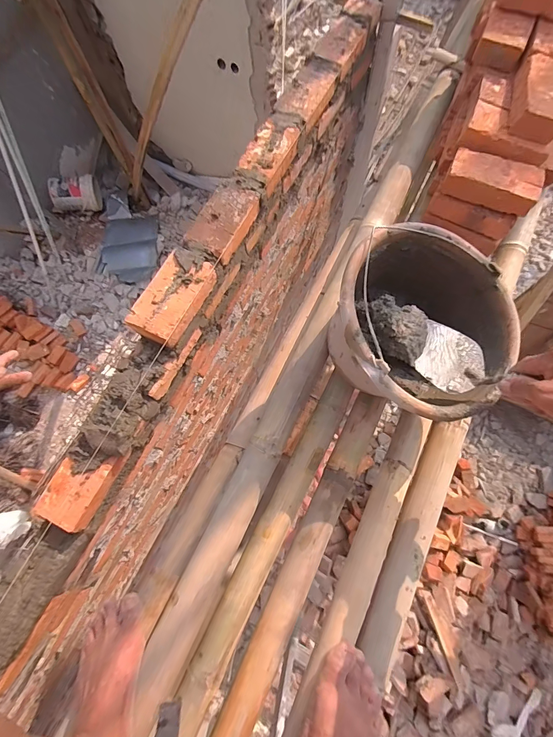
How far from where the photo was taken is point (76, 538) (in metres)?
0.557

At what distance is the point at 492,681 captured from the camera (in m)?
1.832

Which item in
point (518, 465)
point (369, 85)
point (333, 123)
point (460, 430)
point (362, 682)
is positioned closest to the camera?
point (362, 682)

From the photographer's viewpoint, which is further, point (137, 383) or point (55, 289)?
point (55, 289)

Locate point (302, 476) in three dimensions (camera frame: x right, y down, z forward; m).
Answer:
(0.044, 0.184, 0.589)

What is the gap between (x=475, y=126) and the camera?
0.613 m

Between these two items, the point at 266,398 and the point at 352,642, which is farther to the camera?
the point at 266,398

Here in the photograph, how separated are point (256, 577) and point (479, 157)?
800 mm

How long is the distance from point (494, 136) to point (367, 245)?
0.377m

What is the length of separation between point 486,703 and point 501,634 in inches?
13.05

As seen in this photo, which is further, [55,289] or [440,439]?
[55,289]

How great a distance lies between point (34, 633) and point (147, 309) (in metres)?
0.546

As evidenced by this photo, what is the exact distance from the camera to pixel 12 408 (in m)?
2.151

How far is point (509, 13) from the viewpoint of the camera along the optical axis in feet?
2.066

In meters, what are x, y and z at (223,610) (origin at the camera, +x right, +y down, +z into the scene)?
(-0.081, 0.368, 0.527)

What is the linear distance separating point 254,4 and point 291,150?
1.830 m

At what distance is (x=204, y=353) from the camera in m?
0.717

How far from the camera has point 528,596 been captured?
195.5 cm

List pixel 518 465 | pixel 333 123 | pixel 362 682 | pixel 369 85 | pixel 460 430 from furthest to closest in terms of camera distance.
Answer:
pixel 518 465 > pixel 369 85 > pixel 333 123 > pixel 460 430 > pixel 362 682

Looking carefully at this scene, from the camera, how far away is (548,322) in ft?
4.912

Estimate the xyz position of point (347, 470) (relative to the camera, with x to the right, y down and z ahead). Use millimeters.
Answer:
(123, 176, 601)

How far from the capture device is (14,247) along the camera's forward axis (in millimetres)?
2304

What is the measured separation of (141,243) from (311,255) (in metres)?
1.919
